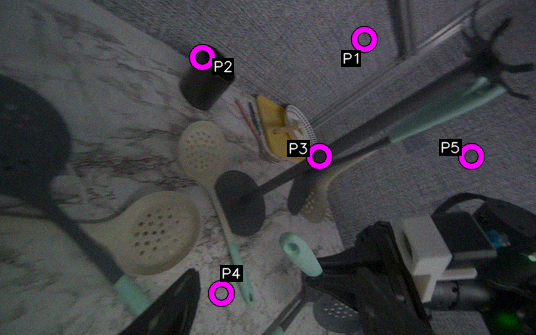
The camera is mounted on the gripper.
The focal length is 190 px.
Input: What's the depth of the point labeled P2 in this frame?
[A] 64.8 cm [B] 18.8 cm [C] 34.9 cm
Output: [C] 34.9 cm
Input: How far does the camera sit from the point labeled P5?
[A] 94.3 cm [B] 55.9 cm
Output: [B] 55.9 cm
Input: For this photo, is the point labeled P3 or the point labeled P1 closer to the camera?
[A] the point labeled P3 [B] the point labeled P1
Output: [A] the point labeled P3
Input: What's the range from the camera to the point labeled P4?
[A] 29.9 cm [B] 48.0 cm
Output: [A] 29.9 cm
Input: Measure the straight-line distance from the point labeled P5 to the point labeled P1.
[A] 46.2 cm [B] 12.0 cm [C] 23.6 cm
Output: [A] 46.2 cm
